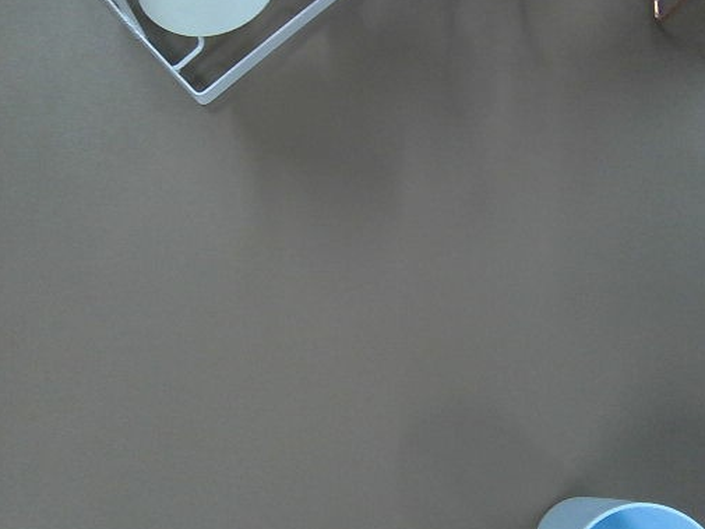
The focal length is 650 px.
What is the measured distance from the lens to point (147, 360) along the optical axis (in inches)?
15.07

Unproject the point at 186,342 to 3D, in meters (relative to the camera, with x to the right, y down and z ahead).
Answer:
(-0.098, 0.046, 0.385)

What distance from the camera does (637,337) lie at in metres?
0.387

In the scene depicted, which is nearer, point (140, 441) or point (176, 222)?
point (140, 441)

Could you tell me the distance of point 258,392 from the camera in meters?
0.380

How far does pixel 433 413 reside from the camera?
378 mm

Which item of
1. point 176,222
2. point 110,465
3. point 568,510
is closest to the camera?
point 568,510

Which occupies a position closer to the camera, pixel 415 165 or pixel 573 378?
pixel 573 378

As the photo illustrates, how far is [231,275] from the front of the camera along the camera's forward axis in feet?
1.289

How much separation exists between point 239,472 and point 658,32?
0.383 meters

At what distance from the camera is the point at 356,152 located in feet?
1.341

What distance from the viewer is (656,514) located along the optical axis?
31.4cm

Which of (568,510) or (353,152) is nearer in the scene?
(568,510)

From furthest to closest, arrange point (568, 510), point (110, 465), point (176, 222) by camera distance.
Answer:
point (176, 222) > point (110, 465) > point (568, 510)

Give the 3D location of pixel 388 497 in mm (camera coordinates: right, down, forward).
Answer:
(21, 132, 369)

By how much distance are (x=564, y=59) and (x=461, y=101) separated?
74 millimetres

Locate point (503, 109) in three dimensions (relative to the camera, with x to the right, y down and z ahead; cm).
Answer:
(9.6, -9.9, 41.5)

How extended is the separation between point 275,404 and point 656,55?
0.330m

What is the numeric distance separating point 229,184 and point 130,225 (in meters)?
0.065

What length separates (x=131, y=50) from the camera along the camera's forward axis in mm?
421

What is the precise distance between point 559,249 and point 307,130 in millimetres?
173

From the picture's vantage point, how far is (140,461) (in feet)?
1.220

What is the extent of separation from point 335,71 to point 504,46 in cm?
11.2
